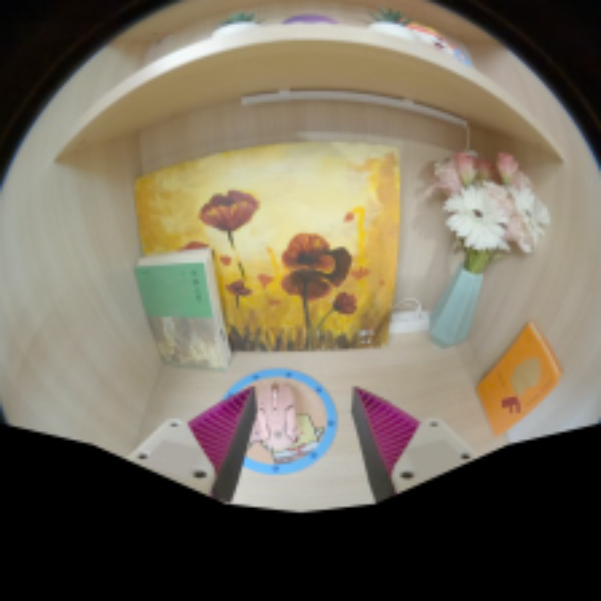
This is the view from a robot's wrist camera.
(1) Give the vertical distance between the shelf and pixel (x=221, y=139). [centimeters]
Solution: 42.5
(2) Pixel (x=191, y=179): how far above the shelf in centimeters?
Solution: 36.2
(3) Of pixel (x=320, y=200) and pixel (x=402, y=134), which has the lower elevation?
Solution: pixel (x=320, y=200)
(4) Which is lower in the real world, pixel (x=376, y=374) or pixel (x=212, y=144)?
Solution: pixel (x=376, y=374)
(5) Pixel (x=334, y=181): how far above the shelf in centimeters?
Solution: 33.2
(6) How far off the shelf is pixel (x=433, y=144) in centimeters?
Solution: 42.1
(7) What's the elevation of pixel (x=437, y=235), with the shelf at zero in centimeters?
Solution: 21.7
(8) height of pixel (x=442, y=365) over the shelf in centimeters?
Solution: 0.0
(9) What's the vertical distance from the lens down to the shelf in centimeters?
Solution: 39.6
